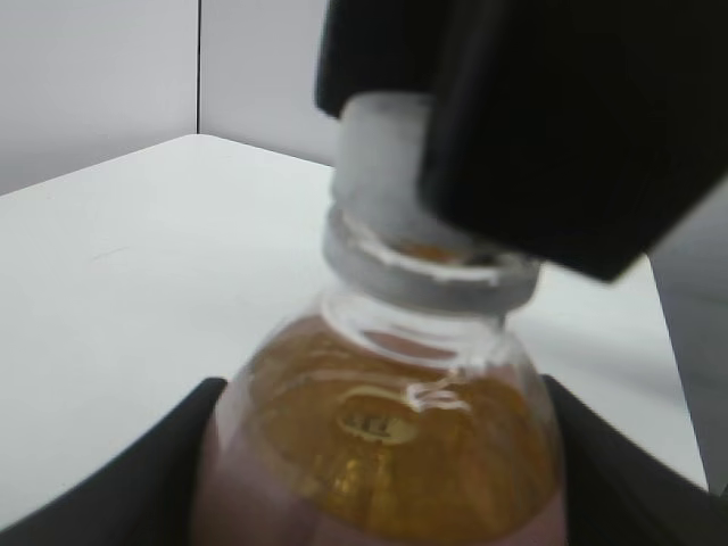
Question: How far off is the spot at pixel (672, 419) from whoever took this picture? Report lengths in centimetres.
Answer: I'd say 35.8 cm.

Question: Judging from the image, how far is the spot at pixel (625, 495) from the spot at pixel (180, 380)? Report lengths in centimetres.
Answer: Around 28.7 cm, point to point.

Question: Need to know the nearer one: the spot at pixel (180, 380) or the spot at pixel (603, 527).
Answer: The spot at pixel (603, 527), it seems.

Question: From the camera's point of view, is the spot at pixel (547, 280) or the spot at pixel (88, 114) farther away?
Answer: It's the spot at pixel (88, 114).

